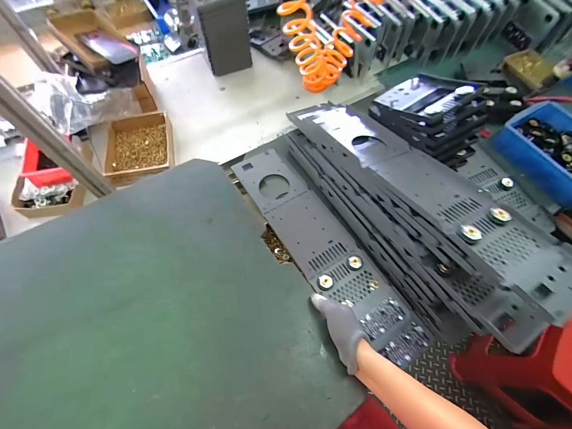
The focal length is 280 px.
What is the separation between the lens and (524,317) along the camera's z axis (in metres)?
0.475

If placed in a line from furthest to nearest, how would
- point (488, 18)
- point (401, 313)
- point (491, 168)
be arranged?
point (488, 18) > point (491, 168) > point (401, 313)

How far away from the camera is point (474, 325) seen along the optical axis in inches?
18.93

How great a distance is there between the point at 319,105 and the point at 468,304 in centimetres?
71.0

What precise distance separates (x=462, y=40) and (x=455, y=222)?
0.935 m

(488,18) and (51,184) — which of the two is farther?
(488,18)

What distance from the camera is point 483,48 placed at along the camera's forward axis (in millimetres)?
1114

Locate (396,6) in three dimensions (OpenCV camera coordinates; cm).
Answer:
(40.3, -75.9, 101.3)

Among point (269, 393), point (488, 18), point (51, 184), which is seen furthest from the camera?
point (488, 18)

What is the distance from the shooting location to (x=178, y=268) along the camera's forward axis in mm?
565

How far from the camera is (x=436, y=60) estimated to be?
1081 mm

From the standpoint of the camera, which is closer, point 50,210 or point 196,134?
point 50,210

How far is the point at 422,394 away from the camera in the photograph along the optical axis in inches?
14.75

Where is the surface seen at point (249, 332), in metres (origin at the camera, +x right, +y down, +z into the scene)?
(-0.064, 0.210, 0.494)

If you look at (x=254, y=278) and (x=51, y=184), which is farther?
(x=51, y=184)

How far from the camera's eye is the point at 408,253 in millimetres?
560

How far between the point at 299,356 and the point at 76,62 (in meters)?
1.008

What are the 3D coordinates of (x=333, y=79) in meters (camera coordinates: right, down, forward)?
(0.130, -0.371, 0.765)

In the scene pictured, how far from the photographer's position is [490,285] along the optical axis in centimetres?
50.2

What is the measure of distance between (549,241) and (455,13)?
95.5 centimetres

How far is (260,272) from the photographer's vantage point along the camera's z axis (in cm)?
54.0

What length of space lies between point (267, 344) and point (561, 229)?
170.0cm

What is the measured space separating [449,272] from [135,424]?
0.575m
